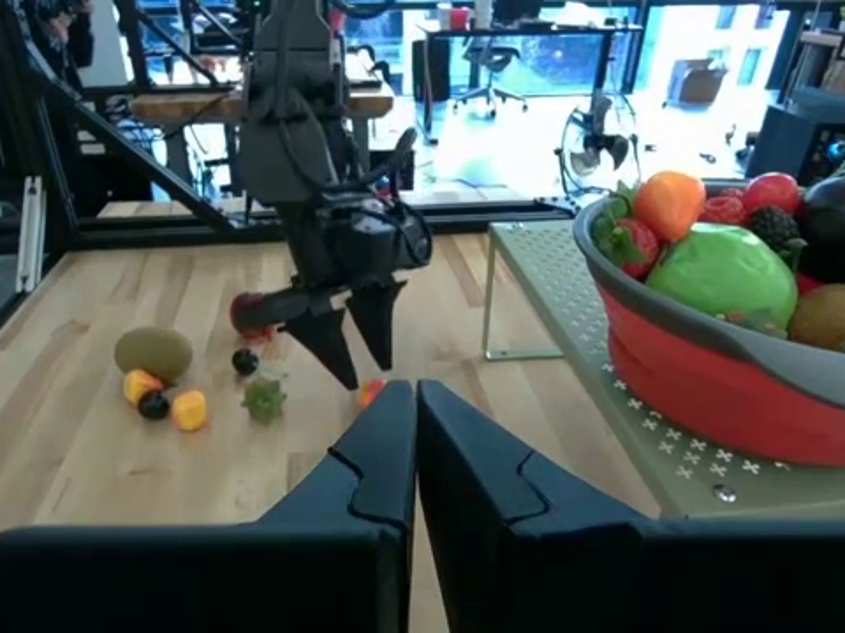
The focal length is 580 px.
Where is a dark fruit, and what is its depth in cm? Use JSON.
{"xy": [243, 359], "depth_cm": 53.3}
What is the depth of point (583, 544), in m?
0.041
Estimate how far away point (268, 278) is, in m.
0.711
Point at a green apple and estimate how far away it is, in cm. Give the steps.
Pixel: (720, 271)
Opposite edges: (669, 248), (796, 299)
Span in the image = √((796 − 669)² + (299 − 248)²) = 137 px
Actual span ≈ 5.9 cm
Depth = focal length × actual span / span in the image = 580 × 5.9 / 137 = 25.0 cm
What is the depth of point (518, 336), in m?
0.591
